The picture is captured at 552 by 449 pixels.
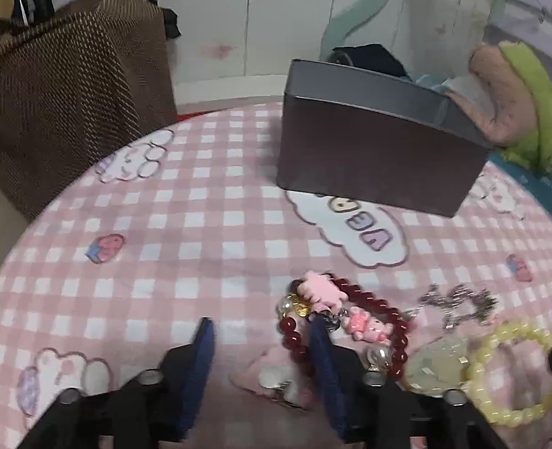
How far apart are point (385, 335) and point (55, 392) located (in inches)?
6.66

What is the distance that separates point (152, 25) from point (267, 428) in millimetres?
949

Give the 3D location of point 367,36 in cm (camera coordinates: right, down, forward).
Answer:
(48.9, -100.6, 120.9)

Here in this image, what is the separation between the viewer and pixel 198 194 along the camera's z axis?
18.9 centimetres

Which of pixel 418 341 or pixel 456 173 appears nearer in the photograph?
pixel 418 341

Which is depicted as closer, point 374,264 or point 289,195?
point 374,264

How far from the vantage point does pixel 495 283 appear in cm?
15.5

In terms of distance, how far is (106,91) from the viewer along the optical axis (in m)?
0.472

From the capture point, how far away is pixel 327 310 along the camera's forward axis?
0.131 m

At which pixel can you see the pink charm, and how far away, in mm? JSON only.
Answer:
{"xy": [277, 378], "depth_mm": 112}

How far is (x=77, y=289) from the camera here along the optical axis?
0.131m

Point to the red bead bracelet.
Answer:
(354, 318)

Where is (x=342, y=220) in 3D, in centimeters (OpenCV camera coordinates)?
(4.3, -0.3, 18.1)

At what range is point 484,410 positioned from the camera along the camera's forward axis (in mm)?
96

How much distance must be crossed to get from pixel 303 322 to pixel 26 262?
0.615 feet

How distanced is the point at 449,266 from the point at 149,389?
0.593ft

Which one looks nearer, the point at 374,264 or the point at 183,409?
the point at 183,409

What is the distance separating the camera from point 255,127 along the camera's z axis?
0.831 ft

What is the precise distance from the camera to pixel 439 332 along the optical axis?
0.130 m
